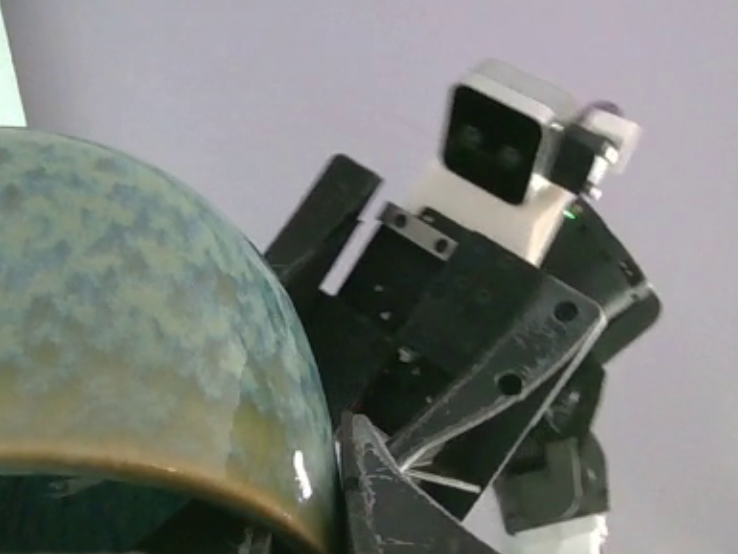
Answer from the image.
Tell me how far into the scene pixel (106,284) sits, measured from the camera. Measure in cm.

9 centimetres

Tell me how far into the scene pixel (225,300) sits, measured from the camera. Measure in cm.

10 centimetres

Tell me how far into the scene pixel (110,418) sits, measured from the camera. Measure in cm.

8 centimetres

